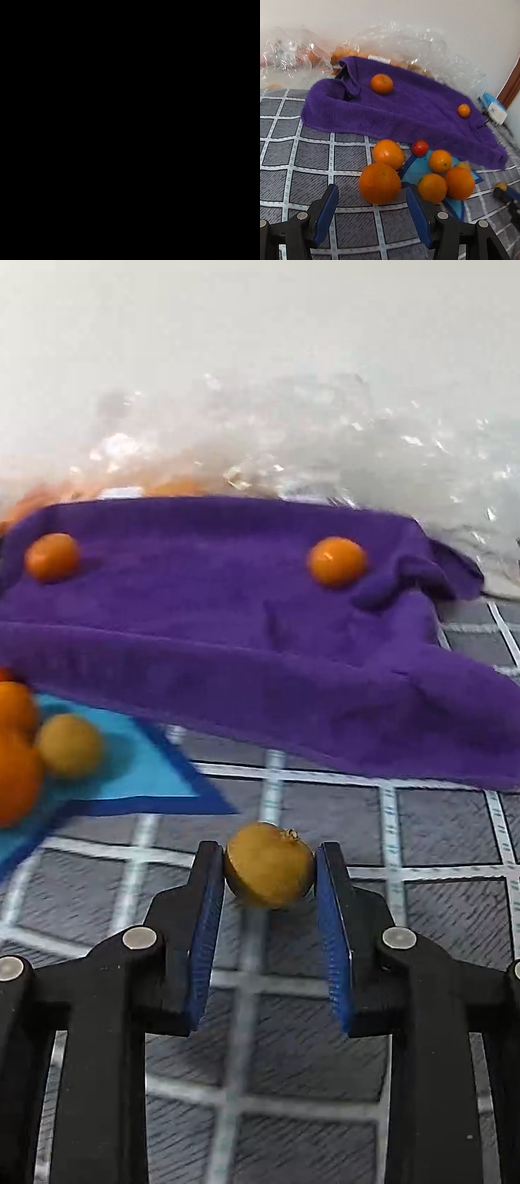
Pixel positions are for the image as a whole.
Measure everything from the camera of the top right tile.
What does the big orange seen at x=379, y=183 measure across? Roughly is fine.
Answer:
4 cm
